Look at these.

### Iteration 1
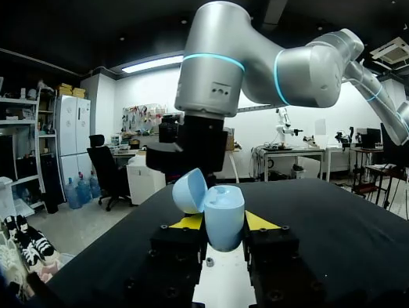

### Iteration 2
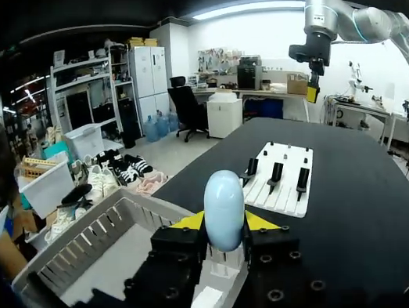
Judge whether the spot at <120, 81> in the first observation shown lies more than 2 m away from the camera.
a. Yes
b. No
a

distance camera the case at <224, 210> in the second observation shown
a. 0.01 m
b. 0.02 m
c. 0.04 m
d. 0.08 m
d

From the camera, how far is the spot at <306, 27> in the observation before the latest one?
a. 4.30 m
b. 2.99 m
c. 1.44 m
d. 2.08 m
d

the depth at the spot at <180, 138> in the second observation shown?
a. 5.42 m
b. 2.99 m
b

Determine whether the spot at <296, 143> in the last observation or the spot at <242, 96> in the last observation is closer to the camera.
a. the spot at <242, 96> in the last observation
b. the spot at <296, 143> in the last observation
b

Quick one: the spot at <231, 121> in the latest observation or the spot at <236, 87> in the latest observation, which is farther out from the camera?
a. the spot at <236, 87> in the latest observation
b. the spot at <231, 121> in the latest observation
a

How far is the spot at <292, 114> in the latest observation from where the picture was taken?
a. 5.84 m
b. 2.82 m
b

